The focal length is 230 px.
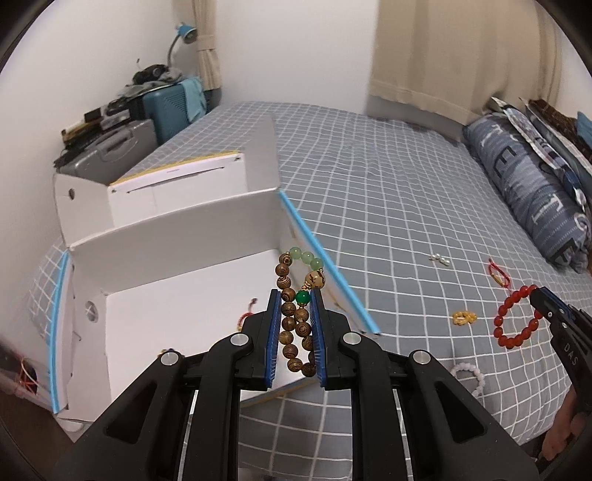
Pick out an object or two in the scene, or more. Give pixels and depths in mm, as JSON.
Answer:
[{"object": "open white box", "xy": [178, 237], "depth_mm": 288}]

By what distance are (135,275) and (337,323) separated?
339mm

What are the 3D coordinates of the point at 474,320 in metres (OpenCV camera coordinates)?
(0.318, 0.137, 0.291)

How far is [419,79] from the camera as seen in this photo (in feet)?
2.418

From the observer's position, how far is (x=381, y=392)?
0.162 ft

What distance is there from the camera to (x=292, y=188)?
22.16 inches

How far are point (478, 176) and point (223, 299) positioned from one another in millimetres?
1119

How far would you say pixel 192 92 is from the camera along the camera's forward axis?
2.916 feet

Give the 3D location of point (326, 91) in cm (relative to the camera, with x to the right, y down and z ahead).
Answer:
(16.8, -79.5, 99.9)

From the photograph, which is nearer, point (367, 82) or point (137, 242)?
point (137, 242)

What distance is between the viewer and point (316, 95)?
3.368ft

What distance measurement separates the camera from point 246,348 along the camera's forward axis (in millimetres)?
71

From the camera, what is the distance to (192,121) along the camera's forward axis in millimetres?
976

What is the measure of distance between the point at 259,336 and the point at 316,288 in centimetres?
4.8

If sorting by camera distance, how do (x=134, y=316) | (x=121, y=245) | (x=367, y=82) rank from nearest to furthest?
1. (x=121, y=245)
2. (x=134, y=316)
3. (x=367, y=82)

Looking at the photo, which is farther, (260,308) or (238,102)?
(238,102)

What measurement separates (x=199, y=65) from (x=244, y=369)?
53.01 inches

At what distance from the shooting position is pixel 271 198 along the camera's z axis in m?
0.314
